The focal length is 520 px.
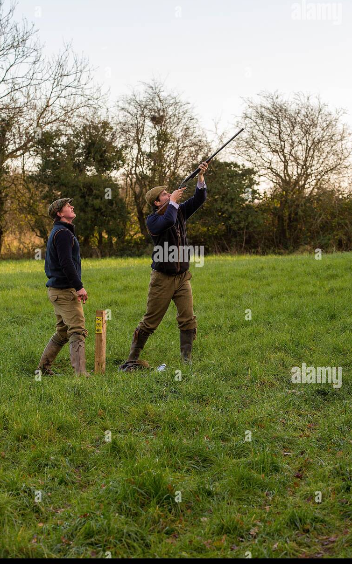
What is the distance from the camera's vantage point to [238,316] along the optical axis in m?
9.02

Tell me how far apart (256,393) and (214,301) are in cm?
433

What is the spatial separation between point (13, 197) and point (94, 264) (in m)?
9.36

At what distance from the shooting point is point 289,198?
2180 centimetres

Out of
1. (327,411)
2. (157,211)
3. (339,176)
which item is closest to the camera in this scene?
(327,411)

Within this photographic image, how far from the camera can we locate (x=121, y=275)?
13.2 metres

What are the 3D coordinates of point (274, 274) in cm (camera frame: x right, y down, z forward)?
(225, -18, 1198)

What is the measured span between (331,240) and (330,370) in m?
14.9

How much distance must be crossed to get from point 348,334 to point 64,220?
14.3 ft

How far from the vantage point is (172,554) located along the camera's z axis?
336 cm

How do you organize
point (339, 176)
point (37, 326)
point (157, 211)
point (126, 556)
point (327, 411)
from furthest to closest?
point (339, 176)
point (37, 326)
point (157, 211)
point (327, 411)
point (126, 556)

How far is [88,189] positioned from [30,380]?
1761 centimetres

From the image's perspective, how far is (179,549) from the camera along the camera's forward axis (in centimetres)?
340

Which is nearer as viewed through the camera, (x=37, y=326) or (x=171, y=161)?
(x=37, y=326)

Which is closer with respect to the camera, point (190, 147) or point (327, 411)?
point (327, 411)

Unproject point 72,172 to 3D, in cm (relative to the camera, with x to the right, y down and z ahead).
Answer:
(-457, -484, 2305)

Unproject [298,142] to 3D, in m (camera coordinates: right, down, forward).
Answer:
(5.25, -6.00, 22.46)

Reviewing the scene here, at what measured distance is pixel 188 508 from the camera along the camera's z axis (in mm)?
3846

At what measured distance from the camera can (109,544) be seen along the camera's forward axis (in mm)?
3457

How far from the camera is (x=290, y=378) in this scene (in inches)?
255

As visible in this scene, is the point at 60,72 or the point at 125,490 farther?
the point at 60,72

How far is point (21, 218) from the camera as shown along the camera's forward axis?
25.3 meters

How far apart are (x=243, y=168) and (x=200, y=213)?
2664 millimetres
